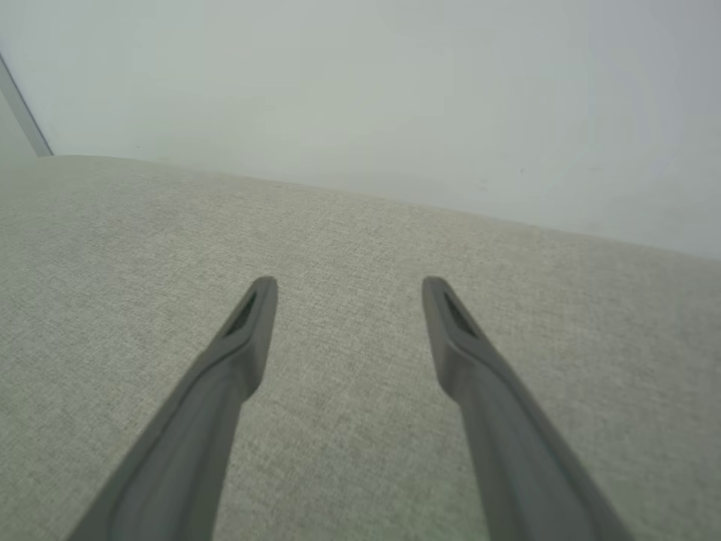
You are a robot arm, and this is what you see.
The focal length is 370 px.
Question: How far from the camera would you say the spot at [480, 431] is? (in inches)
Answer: 3 inches

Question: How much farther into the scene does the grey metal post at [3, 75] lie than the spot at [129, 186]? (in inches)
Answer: 14 inches

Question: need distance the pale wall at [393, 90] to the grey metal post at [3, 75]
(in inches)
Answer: 35 inches

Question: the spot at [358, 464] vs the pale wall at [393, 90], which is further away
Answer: The pale wall at [393, 90]

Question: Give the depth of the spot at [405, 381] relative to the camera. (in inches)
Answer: 6 inches

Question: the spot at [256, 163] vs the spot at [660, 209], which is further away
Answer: The spot at [256, 163]

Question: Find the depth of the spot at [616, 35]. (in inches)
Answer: 13 inches

